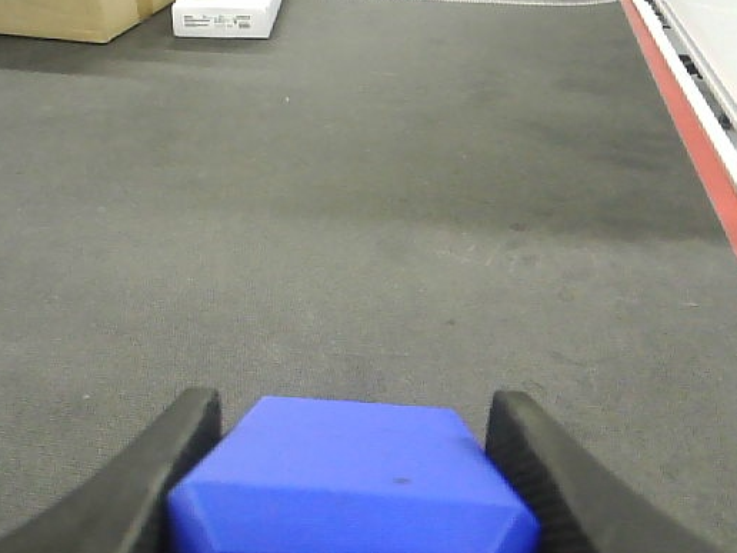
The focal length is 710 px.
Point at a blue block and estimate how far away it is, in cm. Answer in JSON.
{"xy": [337, 516], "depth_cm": 8.8}
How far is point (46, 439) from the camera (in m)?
0.438
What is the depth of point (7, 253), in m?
0.603
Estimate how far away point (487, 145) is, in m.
0.781
